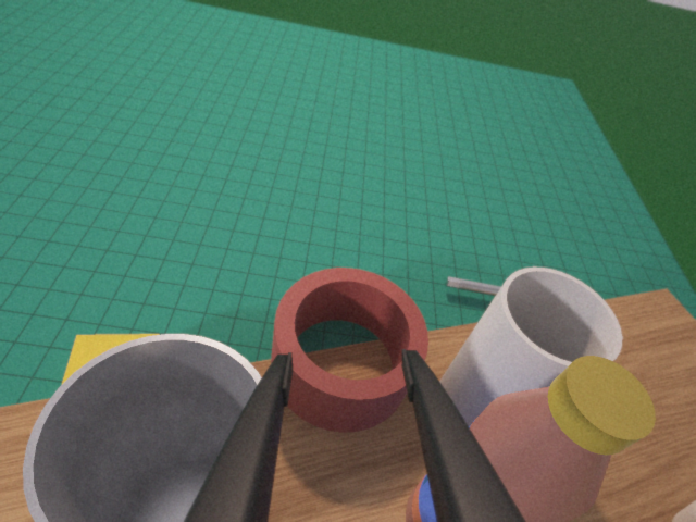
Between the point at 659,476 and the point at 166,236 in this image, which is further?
the point at 166,236

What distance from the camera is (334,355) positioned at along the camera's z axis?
1.110 feet

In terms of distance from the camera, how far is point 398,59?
27.64 inches

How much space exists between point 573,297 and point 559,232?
233 millimetres

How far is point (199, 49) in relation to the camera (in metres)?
0.615

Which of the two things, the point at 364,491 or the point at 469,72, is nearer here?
the point at 364,491

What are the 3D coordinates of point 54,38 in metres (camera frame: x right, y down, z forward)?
(-0.362, -0.275, 0.571)

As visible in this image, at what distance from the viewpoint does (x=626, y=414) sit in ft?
0.493

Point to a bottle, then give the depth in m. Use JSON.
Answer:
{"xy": [557, 439], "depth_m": 0.162}

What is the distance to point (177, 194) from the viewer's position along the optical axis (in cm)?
42.4

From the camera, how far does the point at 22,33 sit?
566 millimetres

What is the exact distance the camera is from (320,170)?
1.588 ft

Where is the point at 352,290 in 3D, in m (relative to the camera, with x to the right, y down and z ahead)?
(0.004, 0.022, 0.333)

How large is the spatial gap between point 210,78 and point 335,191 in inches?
9.63

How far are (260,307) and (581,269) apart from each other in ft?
1.018

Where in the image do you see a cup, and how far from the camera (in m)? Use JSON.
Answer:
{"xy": [136, 431], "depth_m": 0.227}

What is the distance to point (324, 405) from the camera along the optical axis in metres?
0.276

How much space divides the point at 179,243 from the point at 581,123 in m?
0.579

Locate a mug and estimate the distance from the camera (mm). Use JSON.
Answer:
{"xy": [547, 322], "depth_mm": 295}

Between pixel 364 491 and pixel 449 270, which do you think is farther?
pixel 449 270
